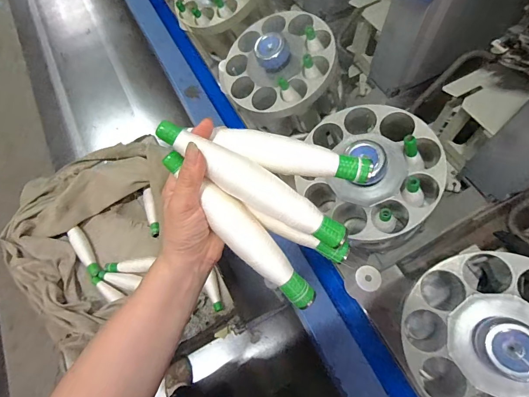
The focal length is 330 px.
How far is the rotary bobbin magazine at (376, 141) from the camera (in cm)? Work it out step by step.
Edge pixels: (324, 118), (425, 220)
True size: about 26.8 cm
Apparent size = sqrt((425 - 324)^2 + (220 - 118)^2) = 144 px
Distance from the camera = focal length * true size / apparent size = 330 * 26.8 / 144 = 61.4 cm
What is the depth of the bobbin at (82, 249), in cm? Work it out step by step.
Edge pixels: (72, 228), (97, 276)
True size: about 14.2 cm
Apparent size = sqrt((97 - 72)^2 + (276 - 228)^2) = 54 px
Distance from the camera = focal length * true size / apparent size = 330 * 14.2 / 54 = 86.8 cm
